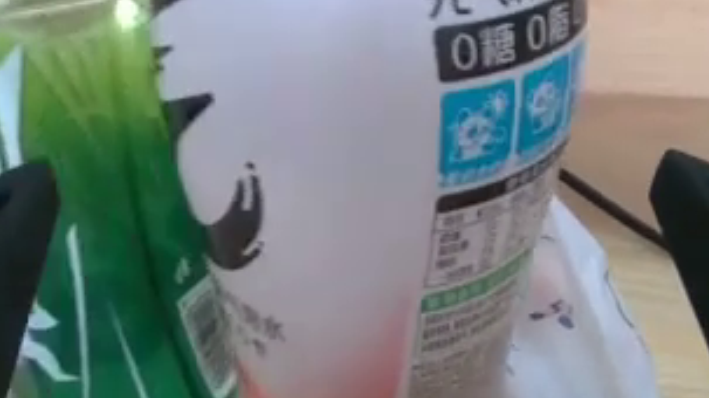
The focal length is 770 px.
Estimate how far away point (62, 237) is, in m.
0.17
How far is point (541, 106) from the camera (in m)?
0.10
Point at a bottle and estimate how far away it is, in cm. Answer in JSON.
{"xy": [368, 26], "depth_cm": 8.9}
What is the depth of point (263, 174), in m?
0.10
